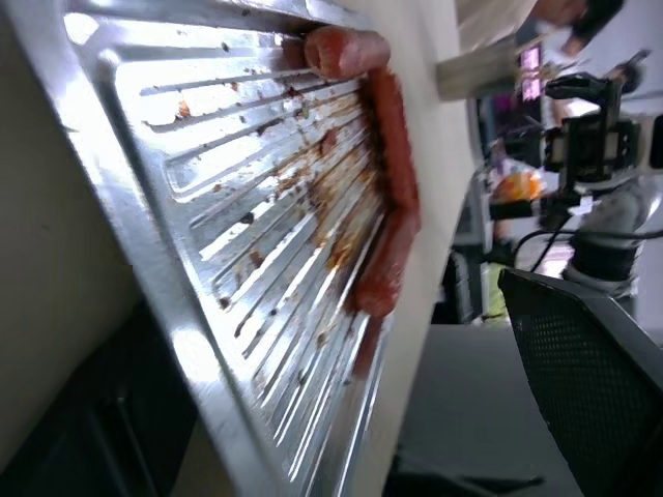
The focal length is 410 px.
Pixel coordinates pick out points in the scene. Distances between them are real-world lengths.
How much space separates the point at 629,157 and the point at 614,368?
0.331 metres

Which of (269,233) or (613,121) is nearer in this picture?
(269,233)

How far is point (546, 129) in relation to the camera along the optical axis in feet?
1.186

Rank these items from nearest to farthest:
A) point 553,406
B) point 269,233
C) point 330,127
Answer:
1. point 553,406
2. point 269,233
3. point 330,127

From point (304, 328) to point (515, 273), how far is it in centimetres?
6.0

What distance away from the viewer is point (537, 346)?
0.082m

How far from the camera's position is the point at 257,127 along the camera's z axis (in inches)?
4.39

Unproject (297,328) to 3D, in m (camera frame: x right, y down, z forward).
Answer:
(-0.010, 0.023, 0.118)

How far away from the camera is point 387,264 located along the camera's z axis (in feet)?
0.566

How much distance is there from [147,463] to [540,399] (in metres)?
0.072

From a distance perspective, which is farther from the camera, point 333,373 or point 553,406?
point 333,373

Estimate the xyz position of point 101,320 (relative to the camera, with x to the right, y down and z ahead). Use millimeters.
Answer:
(-41, 12, 72)

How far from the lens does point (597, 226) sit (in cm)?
42.8

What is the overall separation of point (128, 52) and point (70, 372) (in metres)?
0.055

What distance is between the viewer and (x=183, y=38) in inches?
3.27

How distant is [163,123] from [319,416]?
89mm

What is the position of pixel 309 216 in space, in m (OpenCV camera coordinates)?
(-0.007, -0.011, 0.136)

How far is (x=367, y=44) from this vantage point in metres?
0.152

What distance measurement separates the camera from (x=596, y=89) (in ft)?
1.052

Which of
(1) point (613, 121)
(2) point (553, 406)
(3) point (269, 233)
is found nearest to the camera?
(2) point (553, 406)

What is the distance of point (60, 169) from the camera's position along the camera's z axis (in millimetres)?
74

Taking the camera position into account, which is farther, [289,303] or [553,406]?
[289,303]

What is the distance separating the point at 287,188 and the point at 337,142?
0.049 metres
